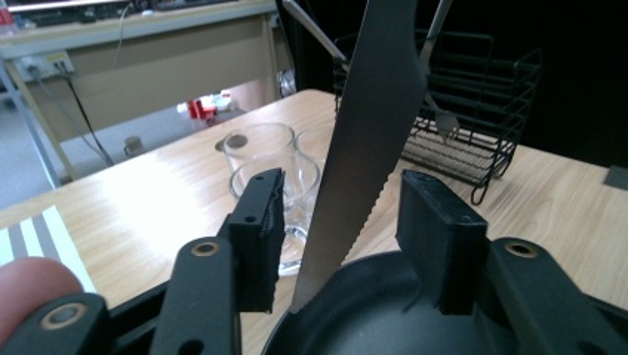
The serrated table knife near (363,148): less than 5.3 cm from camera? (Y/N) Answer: N
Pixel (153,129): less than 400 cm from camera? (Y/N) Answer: Y
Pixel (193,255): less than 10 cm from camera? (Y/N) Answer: Y
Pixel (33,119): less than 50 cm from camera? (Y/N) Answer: N
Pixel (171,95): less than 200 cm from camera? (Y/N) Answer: Y
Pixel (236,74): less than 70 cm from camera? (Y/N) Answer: N
